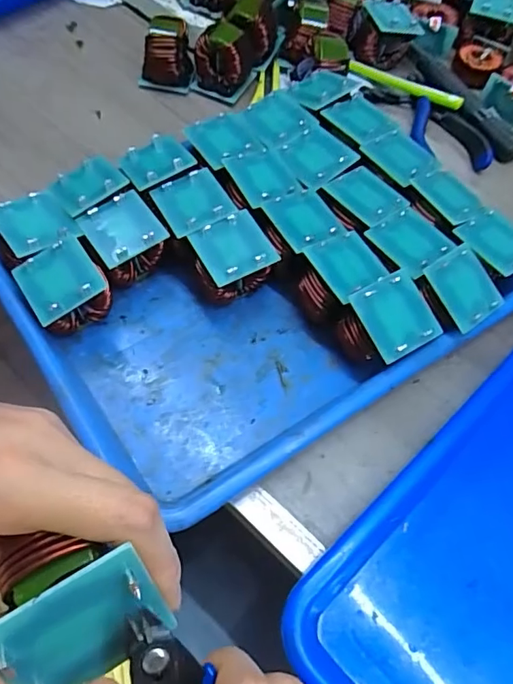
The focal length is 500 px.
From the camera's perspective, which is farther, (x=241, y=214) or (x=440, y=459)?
(x=241, y=214)

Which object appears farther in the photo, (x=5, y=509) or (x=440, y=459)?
(x=440, y=459)

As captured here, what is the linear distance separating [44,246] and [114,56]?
28.7 centimetres

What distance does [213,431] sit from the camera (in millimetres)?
307

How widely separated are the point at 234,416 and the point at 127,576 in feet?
0.594

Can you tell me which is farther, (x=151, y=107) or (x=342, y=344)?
(x=151, y=107)

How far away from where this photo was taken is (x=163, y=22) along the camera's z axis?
0.453 meters

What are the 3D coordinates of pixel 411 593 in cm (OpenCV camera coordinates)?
(8.3, 13.8, 27.1)

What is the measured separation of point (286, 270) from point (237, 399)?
3.91 inches

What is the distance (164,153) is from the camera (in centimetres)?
36.6

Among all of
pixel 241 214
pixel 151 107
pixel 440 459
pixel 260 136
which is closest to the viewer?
pixel 440 459

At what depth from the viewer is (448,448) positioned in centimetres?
30.4

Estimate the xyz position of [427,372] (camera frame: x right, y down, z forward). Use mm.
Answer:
(114, 23, 350)

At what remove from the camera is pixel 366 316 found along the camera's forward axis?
0.311m

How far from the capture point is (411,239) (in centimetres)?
35.1

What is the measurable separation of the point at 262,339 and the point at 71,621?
23.4 centimetres

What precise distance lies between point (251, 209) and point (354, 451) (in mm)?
173

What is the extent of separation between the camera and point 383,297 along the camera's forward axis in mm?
314

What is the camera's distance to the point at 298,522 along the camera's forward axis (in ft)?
0.947

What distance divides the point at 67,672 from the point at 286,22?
0.572m

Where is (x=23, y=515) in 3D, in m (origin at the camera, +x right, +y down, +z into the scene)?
(-0.066, 0.049, 0.133)

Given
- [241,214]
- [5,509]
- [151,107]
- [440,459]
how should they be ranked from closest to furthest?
1. [5,509]
2. [440,459]
3. [241,214]
4. [151,107]

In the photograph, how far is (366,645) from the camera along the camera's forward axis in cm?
24.9
